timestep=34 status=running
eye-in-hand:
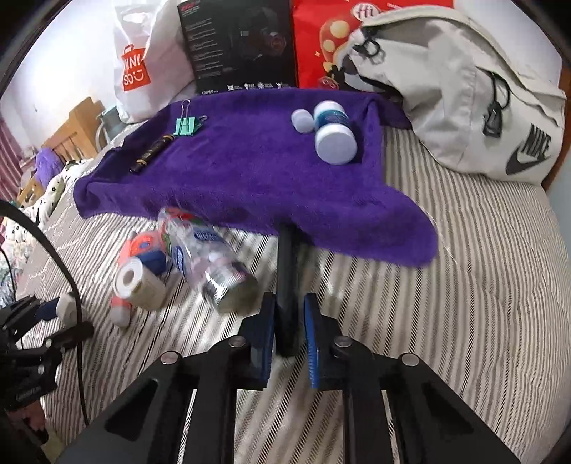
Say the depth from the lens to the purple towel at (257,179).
About 7.4 inches.
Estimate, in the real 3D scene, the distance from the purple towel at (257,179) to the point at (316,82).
About 8.4 inches.
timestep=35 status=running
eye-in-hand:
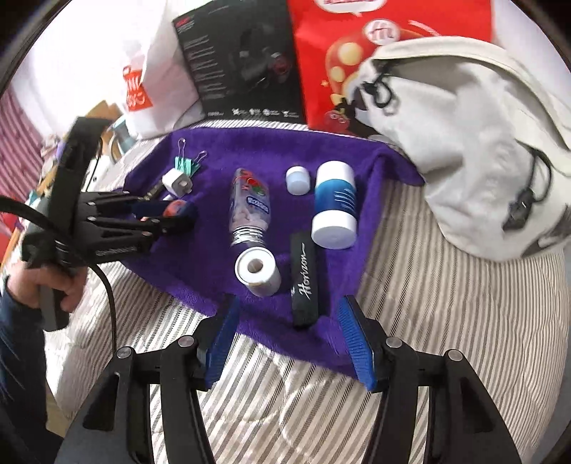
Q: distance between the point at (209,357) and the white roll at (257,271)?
About 3.8 inches.
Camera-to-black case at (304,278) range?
About 6.4 inches.
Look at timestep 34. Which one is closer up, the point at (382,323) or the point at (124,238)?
The point at (382,323).
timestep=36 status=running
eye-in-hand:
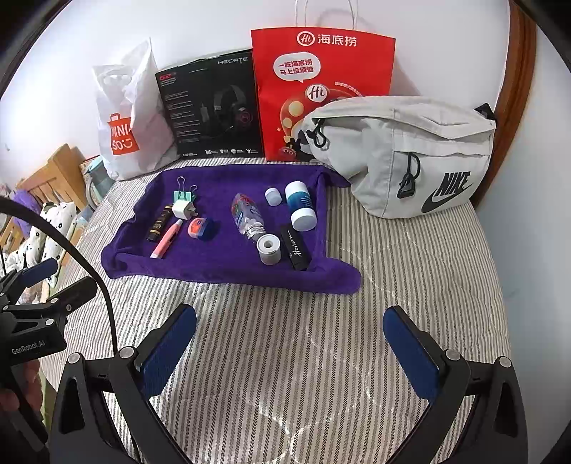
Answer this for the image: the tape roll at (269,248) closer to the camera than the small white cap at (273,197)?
Yes.
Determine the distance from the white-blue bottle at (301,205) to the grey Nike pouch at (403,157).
About 6.3 inches.
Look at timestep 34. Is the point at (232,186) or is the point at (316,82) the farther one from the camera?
The point at (316,82).
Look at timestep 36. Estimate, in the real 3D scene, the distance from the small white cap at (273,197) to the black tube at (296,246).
About 3.9 inches.
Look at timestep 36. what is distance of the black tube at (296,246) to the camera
About 11.6 inches.
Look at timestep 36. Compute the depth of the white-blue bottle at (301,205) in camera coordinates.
About 12.1 inches.
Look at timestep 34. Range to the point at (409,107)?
About 7.3 inches.
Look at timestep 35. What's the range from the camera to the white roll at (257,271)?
About 6.4 inches.
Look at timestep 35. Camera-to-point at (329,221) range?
About 6.2 inches.
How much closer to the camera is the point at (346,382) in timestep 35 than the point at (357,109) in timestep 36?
3.9 inches.
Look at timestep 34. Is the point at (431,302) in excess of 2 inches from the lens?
Yes.
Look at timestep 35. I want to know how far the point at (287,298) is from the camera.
About 6.7 inches.
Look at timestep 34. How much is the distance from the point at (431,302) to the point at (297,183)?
About 5.4 inches.
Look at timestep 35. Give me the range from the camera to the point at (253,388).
About 5.5 inches.
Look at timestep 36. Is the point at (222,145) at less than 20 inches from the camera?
Yes.
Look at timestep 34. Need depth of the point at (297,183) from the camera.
About 7.1 inches.
